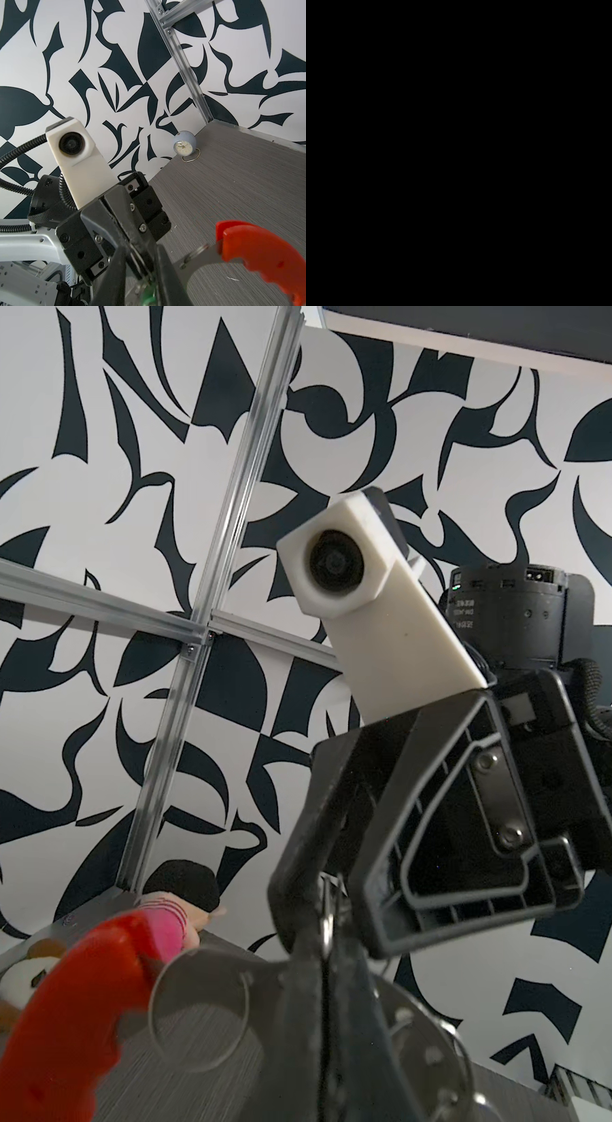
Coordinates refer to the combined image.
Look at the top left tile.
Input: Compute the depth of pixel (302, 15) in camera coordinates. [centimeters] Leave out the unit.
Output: 32.3
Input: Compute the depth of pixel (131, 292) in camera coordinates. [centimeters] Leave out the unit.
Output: 11.8
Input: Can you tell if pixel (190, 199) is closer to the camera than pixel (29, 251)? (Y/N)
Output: N.
